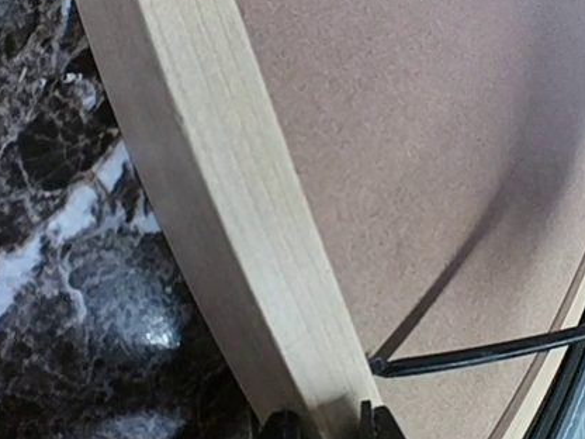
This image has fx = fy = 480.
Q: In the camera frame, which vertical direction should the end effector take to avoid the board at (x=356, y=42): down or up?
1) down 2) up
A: 1)
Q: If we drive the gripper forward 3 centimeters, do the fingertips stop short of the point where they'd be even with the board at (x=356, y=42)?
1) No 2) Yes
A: 2)
